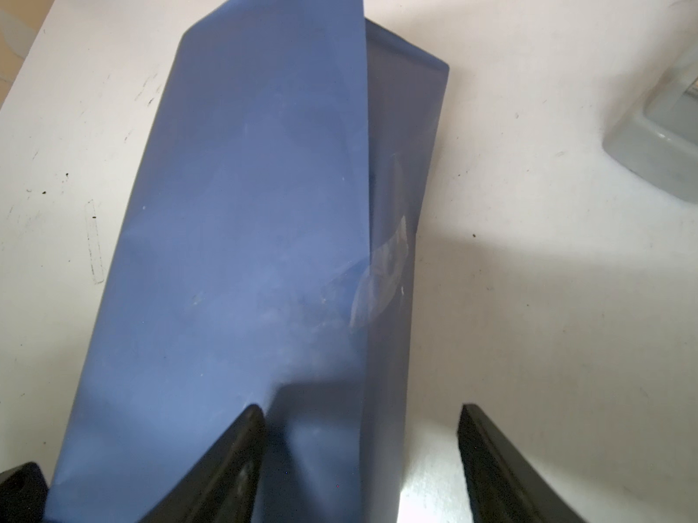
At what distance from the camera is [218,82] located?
13.4 cm

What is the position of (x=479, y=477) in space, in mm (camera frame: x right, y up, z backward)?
(33, -52, -74)

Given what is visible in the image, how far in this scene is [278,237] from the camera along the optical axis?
10.4cm

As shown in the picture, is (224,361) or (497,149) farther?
(497,149)

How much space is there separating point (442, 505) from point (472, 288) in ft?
0.319

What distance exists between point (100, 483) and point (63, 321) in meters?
0.225

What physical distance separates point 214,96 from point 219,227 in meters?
0.060

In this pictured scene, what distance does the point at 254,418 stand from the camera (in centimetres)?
8.7

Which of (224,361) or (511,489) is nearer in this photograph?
(511,489)

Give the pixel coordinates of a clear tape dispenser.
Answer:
(696, 136)

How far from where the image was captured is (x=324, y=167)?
0.333ft

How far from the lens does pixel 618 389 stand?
4.79 inches

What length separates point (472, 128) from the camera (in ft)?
0.558

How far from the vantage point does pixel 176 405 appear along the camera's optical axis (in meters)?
0.108

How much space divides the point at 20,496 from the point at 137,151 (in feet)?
0.832

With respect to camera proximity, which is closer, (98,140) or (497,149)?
(497,149)

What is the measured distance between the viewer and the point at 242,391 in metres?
0.098

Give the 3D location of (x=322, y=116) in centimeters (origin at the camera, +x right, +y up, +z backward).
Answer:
(-0.9, 4.9, -10.5)
